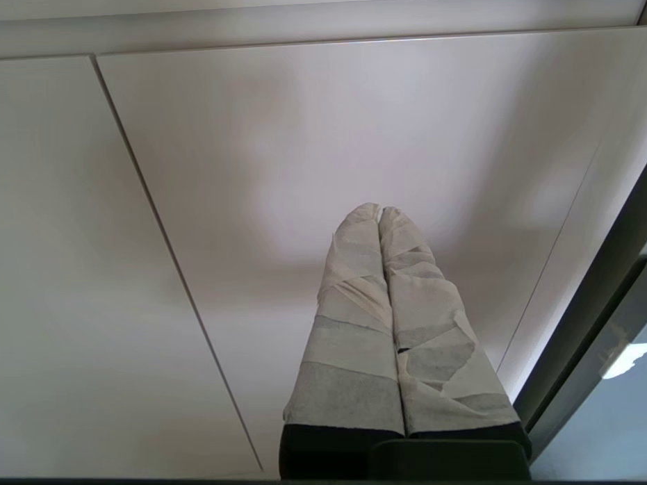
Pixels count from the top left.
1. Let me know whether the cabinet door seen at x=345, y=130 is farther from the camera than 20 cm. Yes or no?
yes
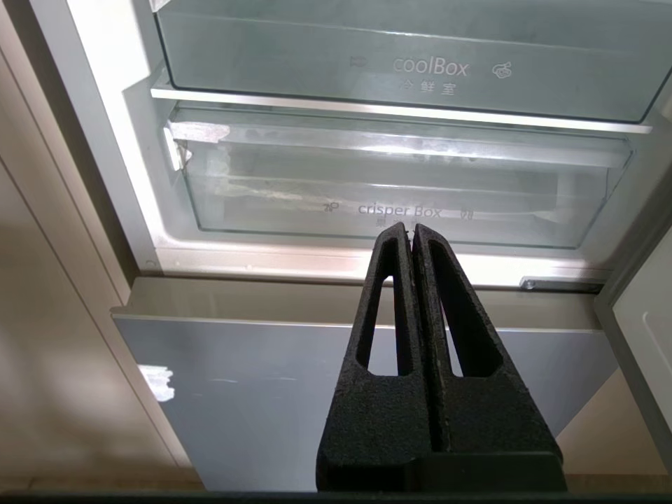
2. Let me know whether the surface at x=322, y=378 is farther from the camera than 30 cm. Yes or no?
yes
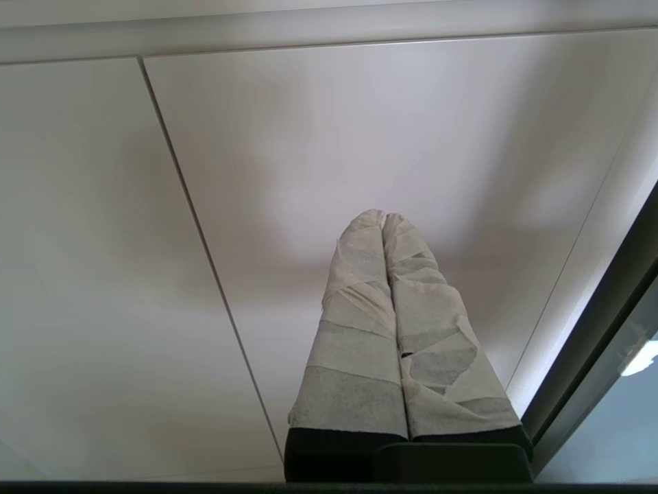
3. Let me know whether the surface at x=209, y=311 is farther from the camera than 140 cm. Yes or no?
no
